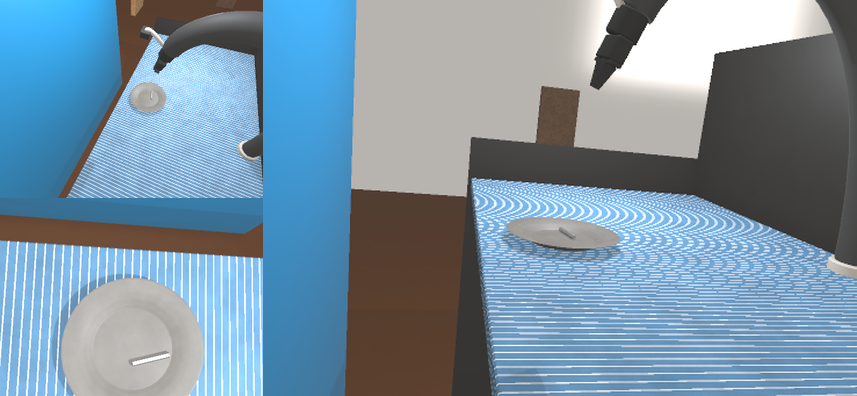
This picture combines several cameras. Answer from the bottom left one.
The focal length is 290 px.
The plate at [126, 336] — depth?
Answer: around 44.6 cm
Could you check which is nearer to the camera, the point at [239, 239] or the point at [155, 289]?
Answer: the point at [155, 289]
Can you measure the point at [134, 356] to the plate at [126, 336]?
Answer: around 3.2 cm
